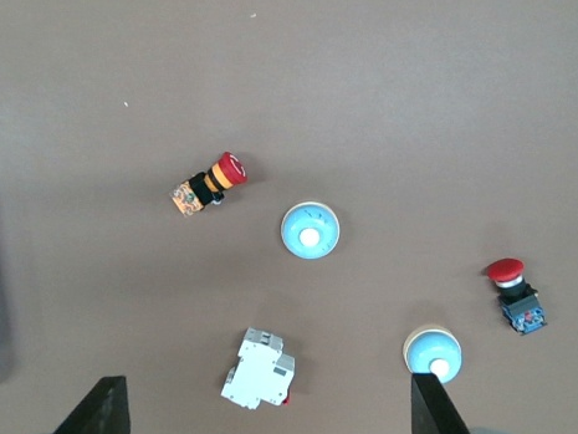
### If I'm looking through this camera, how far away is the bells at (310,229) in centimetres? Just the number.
50.0

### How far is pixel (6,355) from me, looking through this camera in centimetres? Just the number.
58.5

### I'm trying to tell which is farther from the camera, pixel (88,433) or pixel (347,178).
pixel (347,178)

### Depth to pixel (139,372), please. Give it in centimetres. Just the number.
58.1

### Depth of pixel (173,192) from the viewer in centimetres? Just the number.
53.8

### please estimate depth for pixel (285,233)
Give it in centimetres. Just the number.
51.2

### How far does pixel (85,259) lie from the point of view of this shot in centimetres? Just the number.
55.8

